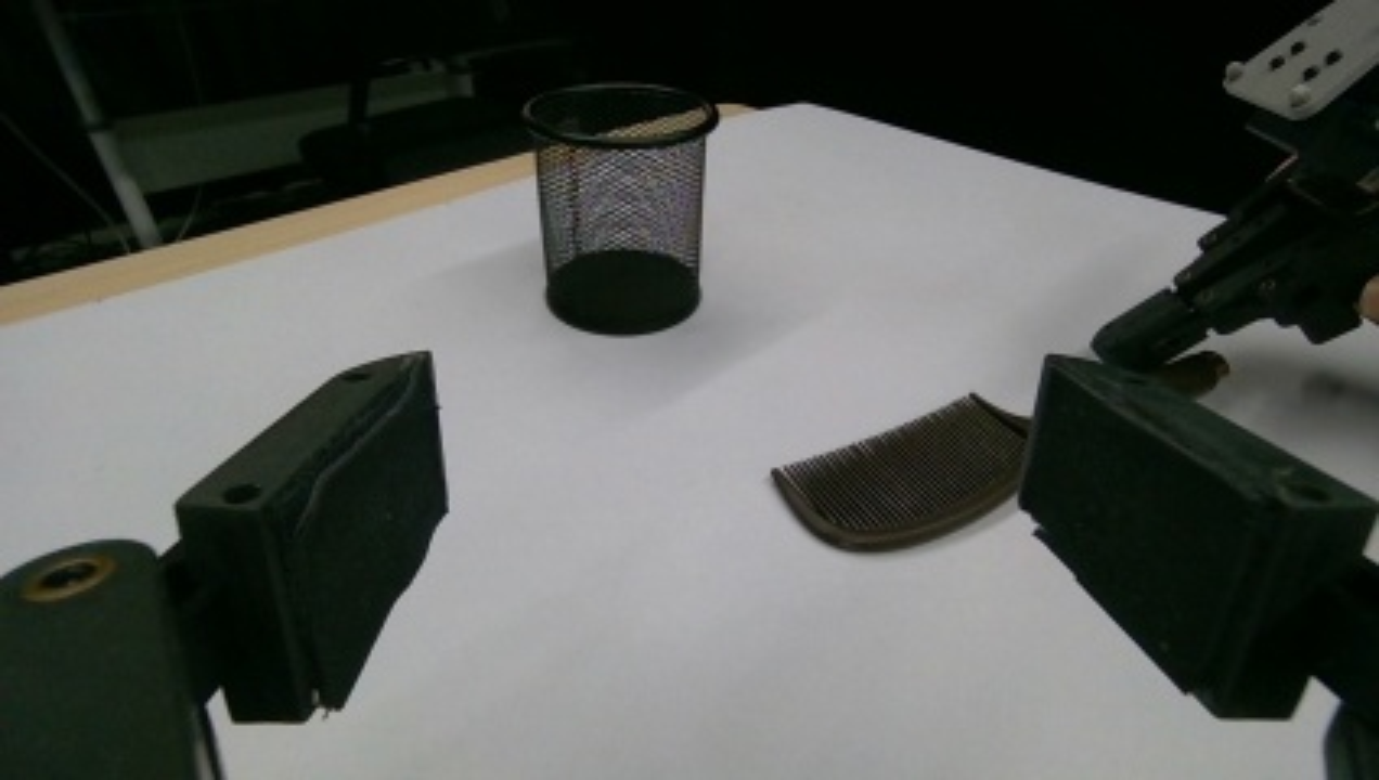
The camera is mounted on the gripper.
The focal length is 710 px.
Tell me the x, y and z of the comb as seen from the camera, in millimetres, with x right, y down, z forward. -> (74, 40, 270)
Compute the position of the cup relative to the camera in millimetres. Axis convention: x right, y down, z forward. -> (-32, -89, 308)
